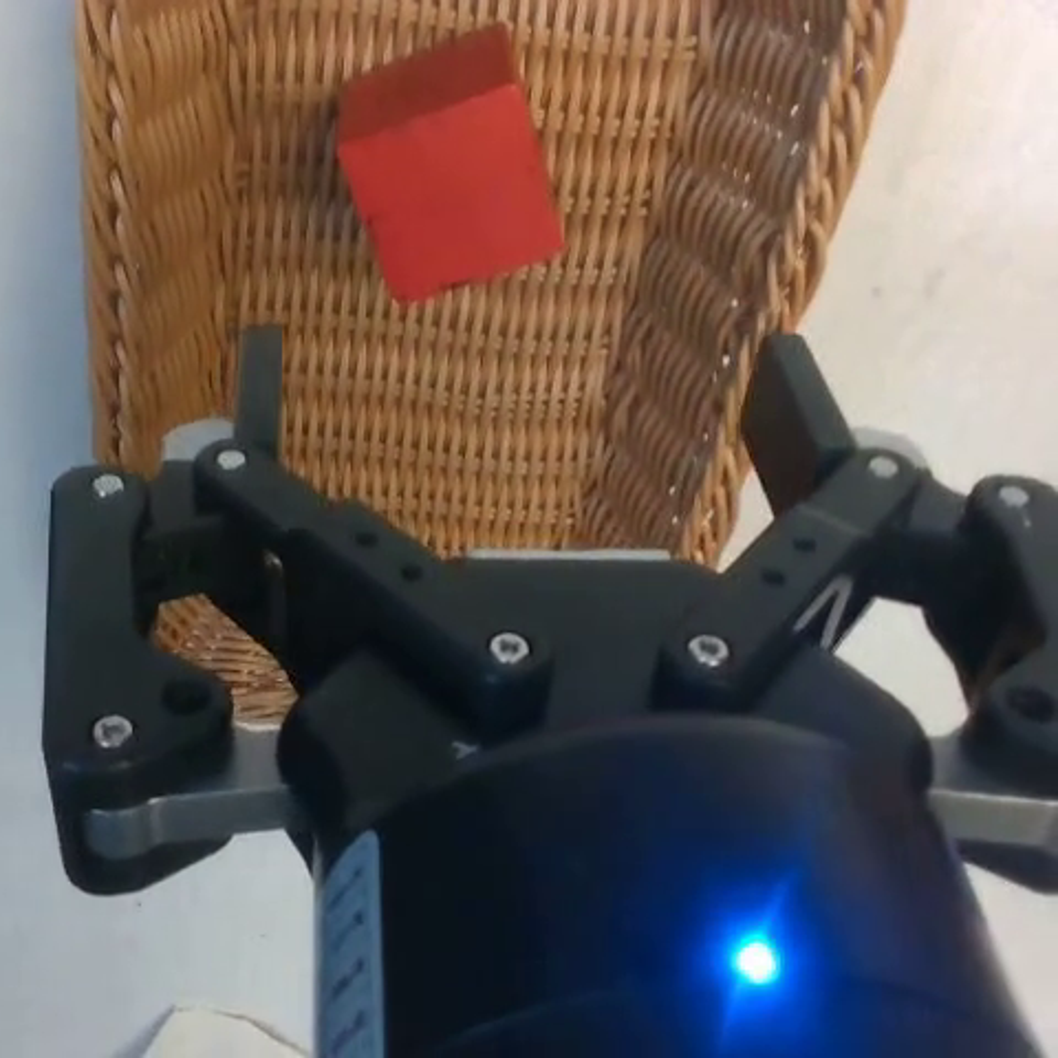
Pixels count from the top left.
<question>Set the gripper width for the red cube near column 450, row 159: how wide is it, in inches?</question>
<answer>2.0 in</answer>
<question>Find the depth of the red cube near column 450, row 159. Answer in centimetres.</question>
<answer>34.7 cm</answer>
